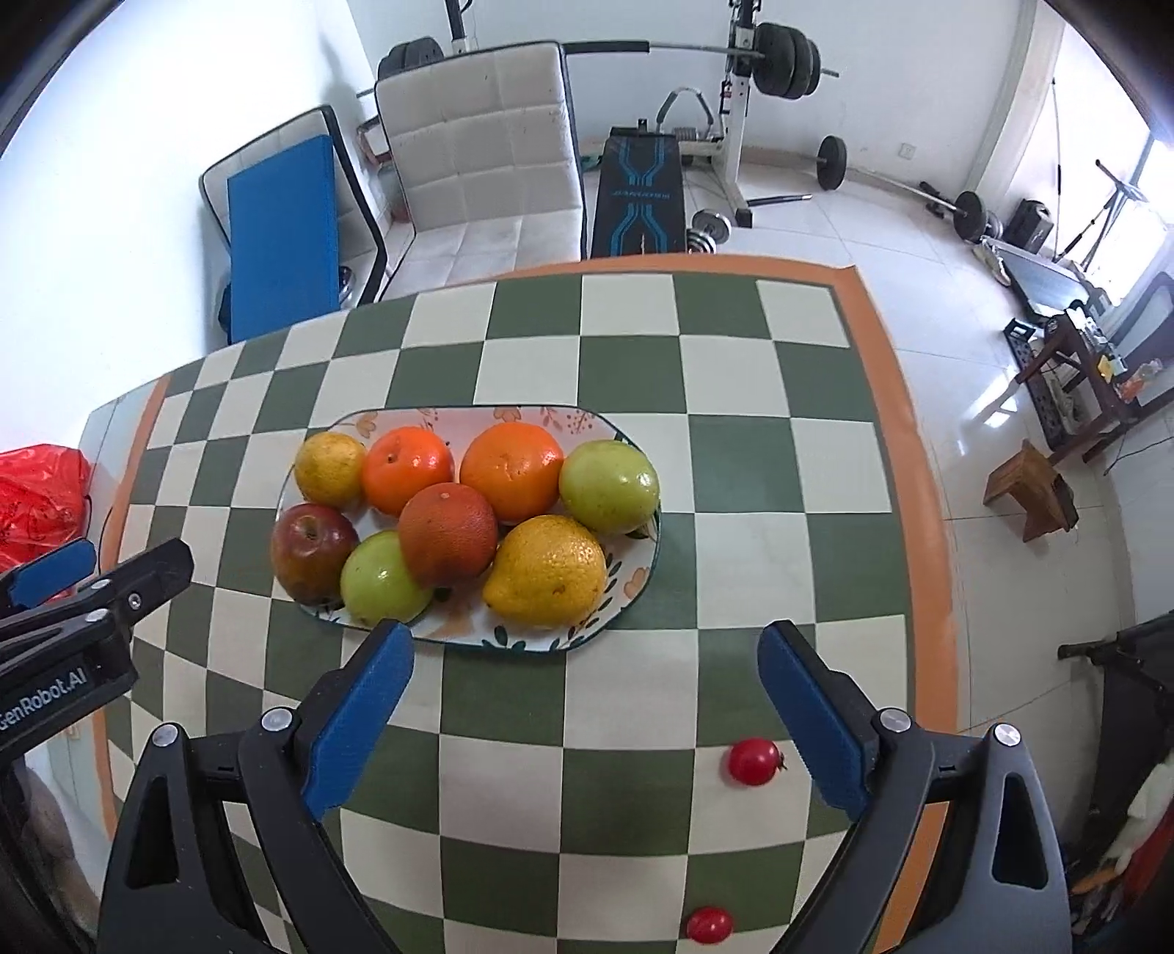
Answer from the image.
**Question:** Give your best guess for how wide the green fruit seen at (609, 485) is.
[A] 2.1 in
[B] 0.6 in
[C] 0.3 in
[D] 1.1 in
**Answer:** A

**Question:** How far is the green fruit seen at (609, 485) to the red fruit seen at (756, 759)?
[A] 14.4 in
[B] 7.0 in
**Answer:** B

